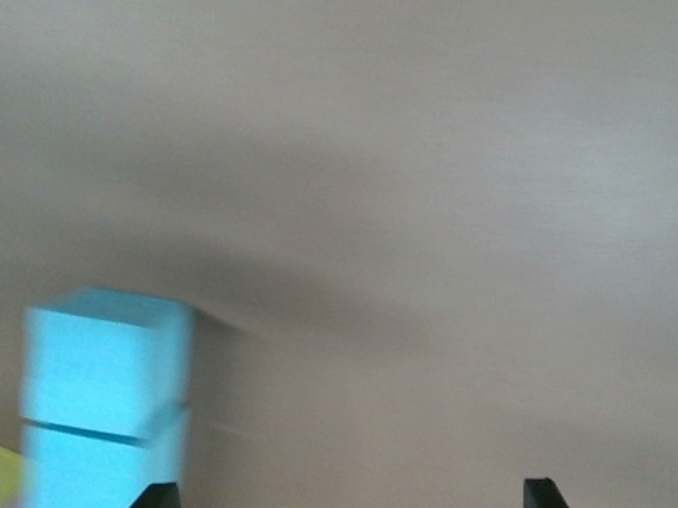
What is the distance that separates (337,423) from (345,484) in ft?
0.14

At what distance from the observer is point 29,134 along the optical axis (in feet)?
1.15

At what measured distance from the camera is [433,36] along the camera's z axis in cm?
32.1

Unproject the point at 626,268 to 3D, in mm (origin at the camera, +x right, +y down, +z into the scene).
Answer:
(169, 8, 328)

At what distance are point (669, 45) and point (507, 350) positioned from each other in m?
0.20

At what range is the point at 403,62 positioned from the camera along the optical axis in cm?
32.5

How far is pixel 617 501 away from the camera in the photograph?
1.145ft

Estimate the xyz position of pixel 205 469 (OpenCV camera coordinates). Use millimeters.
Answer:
(-85, 138, 374)

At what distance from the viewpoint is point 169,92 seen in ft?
1.12

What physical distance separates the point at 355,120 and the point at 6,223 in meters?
0.21

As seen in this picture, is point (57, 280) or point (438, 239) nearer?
point (438, 239)

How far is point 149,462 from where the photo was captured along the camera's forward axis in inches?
12.76

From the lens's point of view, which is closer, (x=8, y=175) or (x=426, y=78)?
(x=426, y=78)

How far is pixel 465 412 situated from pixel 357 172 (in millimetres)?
160

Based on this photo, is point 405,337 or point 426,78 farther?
point 405,337

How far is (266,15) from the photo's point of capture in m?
0.33

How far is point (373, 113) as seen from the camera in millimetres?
330

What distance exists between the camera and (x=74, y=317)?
0.30 metres

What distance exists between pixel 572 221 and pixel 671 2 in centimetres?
13.0

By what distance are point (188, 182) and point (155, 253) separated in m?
0.05

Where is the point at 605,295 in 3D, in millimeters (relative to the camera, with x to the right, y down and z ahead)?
(158, 25, 332)
